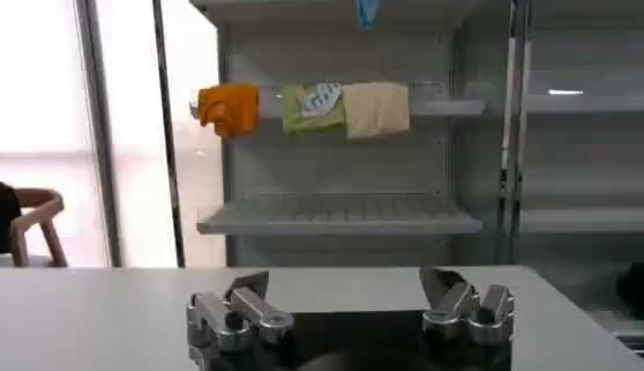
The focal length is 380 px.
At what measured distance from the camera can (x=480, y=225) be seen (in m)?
1.177

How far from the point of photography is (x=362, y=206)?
1.376 meters

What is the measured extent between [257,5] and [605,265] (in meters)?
1.644

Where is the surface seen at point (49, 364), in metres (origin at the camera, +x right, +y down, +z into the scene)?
(-0.304, 0.199, 0.429)

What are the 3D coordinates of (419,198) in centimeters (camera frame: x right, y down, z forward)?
(37.9, 5.0, 146.9)

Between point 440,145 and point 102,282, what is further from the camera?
point 440,145

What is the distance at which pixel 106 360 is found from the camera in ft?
1.415

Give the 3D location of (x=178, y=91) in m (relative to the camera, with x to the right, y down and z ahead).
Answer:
(-0.656, -0.426, 1.788)

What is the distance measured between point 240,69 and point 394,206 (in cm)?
82.2

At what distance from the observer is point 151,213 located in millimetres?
1918

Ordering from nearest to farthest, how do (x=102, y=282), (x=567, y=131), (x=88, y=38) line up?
(x=102, y=282) → (x=567, y=131) → (x=88, y=38)

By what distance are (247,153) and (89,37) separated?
38.65 inches

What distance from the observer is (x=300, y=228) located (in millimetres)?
1208

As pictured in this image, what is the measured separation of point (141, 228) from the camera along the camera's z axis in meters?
1.939

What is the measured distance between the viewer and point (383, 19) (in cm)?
137.5

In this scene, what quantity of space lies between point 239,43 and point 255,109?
517mm

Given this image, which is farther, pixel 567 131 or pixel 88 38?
pixel 88 38

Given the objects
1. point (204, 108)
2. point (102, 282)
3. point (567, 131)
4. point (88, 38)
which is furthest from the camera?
point (88, 38)

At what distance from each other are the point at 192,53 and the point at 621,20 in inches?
68.27

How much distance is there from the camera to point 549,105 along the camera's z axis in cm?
109.3

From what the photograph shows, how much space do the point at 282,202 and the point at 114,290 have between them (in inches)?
34.54

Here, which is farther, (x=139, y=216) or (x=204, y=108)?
(x=139, y=216)

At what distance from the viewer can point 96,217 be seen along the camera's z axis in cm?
198.1
